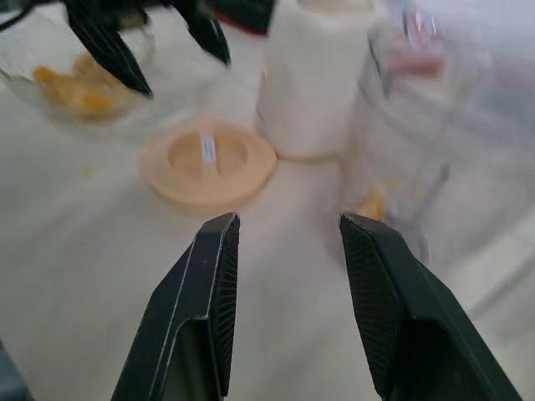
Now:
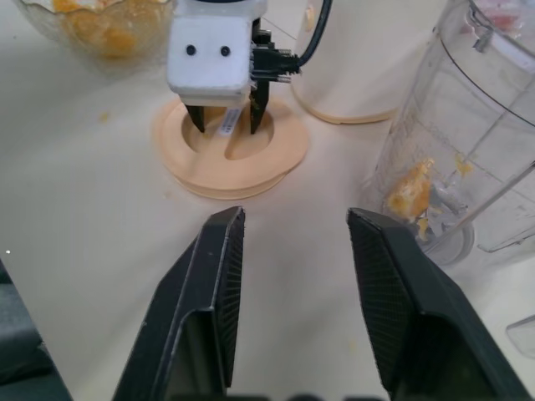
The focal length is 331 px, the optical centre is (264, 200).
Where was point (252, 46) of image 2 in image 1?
moved
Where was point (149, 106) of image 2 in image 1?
[128, 157]
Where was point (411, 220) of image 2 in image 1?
hidden
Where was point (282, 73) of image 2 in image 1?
moved
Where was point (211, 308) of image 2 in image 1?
on the gripper
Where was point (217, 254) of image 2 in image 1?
on the gripper
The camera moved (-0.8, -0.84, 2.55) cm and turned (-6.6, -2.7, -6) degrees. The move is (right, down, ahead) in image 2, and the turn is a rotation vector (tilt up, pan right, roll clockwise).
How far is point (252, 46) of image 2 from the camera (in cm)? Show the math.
In image 1: it moved, so can't triangulate
Estimated depth ≈ 19.2 cm
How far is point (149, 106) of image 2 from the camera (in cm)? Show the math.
In image 1: (128, 157)
Lens distortion: small
With the camera's turn undone = (128, 157) rotated by (6.6, 2.7, 6) degrees = (150, 105)
Disparity in x = 150 − 149 = 1 px, too small to triangulate
Estimated depth ≈ 33.2 cm
